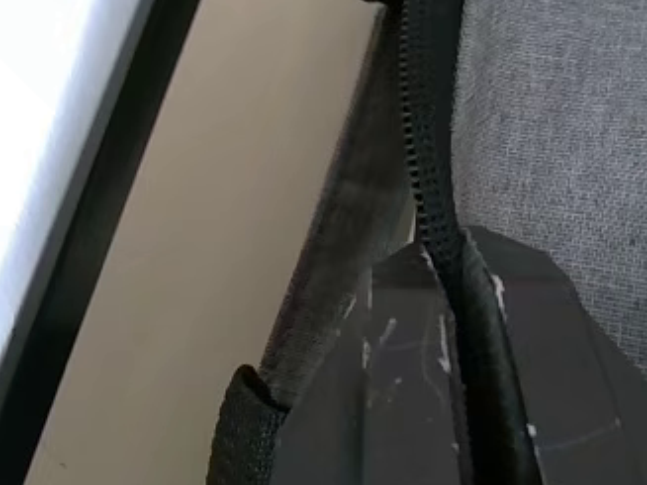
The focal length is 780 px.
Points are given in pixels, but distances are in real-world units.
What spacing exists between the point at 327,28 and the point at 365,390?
0.123m

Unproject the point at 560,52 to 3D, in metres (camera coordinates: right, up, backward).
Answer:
(0.034, 0.027, -0.109)

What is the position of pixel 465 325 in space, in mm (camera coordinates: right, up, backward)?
(15, -9, -84)

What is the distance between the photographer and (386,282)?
0.264ft

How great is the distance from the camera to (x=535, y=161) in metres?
0.105

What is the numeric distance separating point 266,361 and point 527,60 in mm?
58

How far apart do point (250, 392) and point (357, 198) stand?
3.7 cm

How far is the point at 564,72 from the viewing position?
0.353ft

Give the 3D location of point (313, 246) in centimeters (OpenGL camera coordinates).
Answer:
(-0.1, 0.0, -12.6)

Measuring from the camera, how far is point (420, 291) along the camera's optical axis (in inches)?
3.02

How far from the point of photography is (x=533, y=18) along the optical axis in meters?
0.111

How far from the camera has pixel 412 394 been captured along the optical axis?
66 millimetres

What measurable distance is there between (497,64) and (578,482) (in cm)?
6.6

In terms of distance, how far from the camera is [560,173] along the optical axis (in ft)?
0.340

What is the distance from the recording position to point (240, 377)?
0.109 m

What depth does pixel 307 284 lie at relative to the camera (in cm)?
12.3
